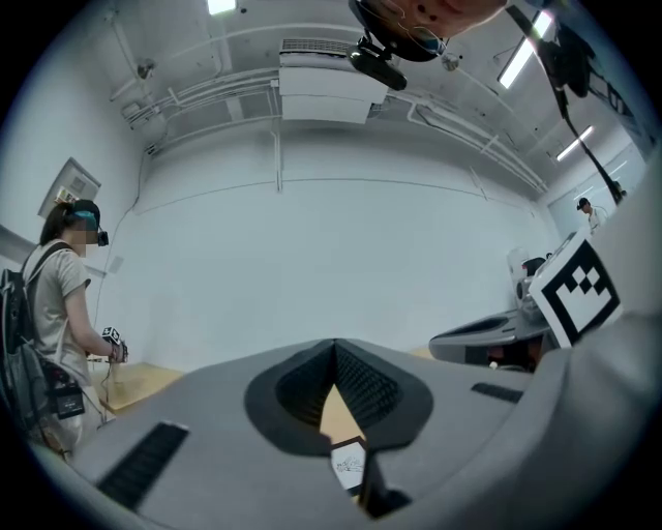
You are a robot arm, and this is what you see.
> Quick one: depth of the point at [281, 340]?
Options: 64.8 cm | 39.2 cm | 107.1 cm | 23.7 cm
64.8 cm
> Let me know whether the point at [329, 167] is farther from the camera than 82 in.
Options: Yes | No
No
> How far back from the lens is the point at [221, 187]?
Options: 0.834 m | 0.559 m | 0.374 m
0.834 m
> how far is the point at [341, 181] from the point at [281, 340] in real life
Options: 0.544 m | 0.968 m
0.968 m
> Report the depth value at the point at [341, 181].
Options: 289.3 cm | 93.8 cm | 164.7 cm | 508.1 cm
93.8 cm
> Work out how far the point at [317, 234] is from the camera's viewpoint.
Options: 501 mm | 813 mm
813 mm
